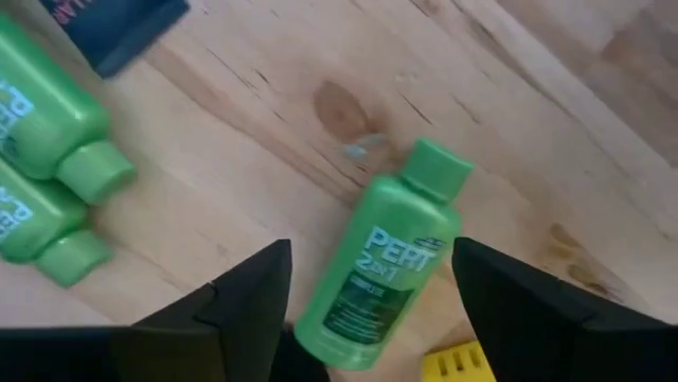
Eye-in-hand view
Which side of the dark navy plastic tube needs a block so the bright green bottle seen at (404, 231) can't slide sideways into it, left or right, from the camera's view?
Right.
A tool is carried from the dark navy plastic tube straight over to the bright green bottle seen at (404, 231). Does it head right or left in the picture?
Right.
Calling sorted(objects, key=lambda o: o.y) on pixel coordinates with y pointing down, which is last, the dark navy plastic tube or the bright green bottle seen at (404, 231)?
The bright green bottle.
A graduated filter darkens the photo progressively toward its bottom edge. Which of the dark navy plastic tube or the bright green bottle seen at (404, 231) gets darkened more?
The bright green bottle.
